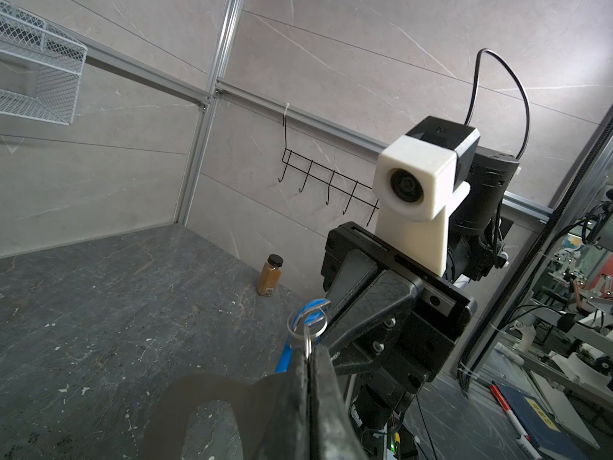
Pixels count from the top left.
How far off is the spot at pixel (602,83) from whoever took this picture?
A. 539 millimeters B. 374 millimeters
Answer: A
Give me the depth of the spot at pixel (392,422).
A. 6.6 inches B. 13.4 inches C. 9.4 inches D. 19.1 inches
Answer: D
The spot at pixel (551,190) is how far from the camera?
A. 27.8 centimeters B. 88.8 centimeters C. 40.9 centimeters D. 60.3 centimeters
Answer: D
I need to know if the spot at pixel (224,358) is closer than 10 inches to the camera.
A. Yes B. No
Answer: B
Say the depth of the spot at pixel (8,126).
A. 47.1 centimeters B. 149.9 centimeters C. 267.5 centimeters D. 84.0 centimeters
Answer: A
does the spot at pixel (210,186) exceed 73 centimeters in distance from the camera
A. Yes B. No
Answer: A
